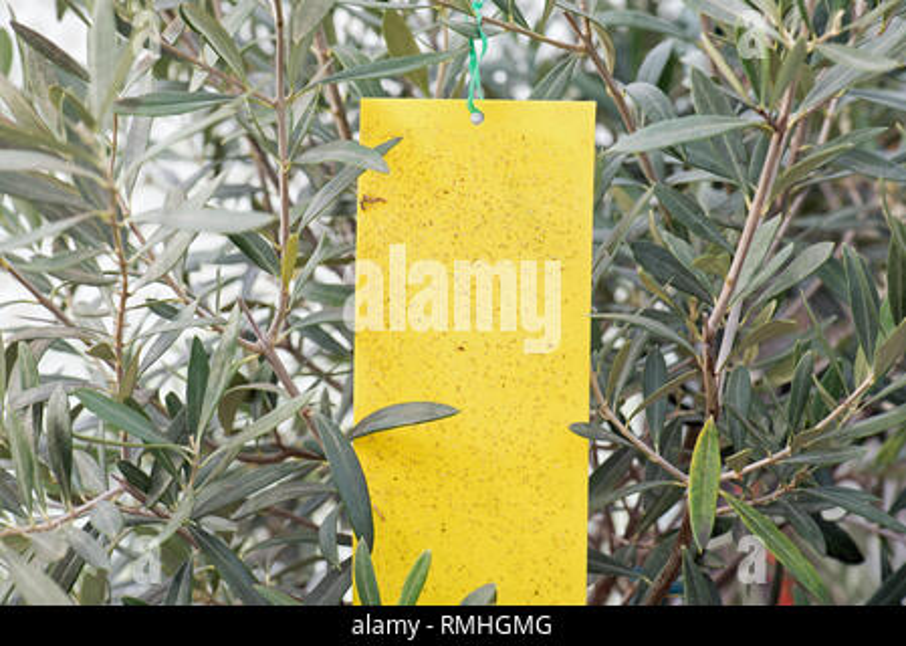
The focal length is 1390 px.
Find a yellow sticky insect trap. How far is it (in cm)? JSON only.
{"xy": [477, 342], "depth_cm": 62.2}
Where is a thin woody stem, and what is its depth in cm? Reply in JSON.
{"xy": [753, 217], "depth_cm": 57.5}
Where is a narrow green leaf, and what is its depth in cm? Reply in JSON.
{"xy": [392, 67], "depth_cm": 58.5}
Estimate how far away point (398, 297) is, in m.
0.623
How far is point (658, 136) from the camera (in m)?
0.566
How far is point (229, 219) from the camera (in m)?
0.503
